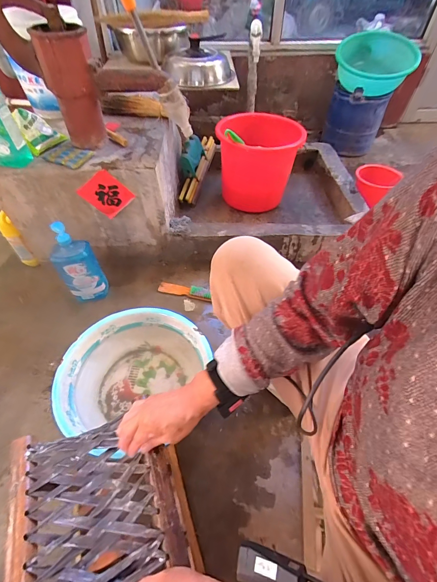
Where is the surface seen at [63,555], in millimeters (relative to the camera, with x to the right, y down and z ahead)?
(-199, 339, 378)

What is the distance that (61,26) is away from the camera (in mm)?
723

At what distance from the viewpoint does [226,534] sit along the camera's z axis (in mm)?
598

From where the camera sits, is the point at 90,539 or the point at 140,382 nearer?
the point at 90,539

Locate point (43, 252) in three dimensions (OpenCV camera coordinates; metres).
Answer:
(-0.639, -0.141, 1.079)

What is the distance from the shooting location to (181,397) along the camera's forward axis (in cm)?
43.4

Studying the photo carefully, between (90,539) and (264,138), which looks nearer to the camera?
(90,539)

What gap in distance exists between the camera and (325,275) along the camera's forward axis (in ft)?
1.090

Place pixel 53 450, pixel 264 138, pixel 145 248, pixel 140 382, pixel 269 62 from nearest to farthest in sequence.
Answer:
pixel 53 450, pixel 140 382, pixel 145 248, pixel 264 138, pixel 269 62

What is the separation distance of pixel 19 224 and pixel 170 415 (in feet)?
2.932

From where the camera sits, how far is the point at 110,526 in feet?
1.311

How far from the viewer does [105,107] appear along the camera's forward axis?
3.531 feet

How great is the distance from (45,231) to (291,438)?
3.241 ft

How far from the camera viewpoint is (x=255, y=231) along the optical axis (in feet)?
3.360

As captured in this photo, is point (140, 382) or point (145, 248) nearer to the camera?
point (140, 382)

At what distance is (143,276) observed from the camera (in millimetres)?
1123

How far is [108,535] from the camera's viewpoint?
0.394 metres

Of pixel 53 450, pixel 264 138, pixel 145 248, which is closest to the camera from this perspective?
pixel 53 450

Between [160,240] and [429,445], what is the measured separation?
93.8 centimetres

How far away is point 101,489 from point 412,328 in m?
0.459

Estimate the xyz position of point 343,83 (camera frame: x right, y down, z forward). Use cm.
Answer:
(65.8, -108.8, 154.5)

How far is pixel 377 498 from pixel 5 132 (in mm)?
1041

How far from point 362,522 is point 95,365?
2.198 feet
